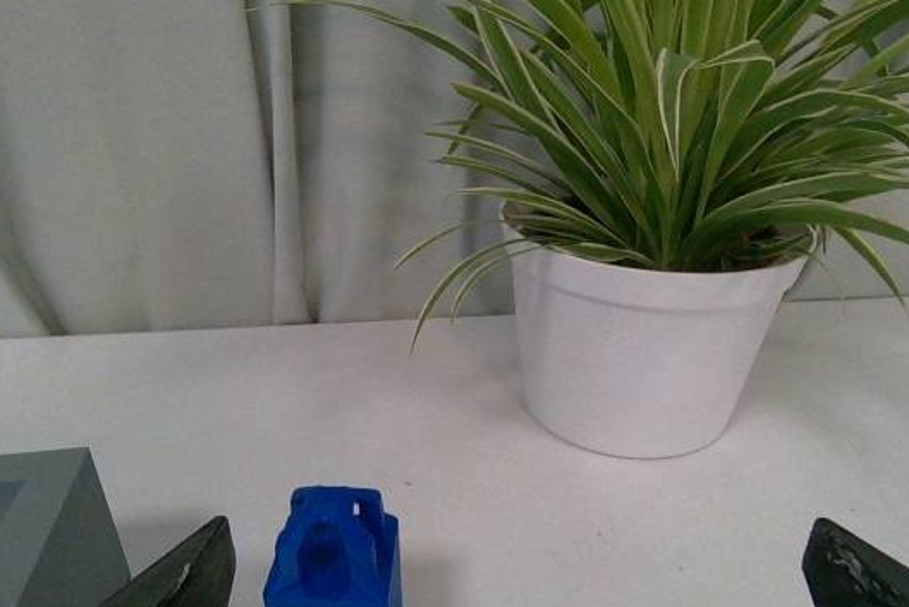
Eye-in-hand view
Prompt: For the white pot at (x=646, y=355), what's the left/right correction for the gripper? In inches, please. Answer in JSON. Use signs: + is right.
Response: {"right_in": 3.9}

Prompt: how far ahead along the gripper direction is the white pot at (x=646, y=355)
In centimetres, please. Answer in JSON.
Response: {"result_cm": 25.7}

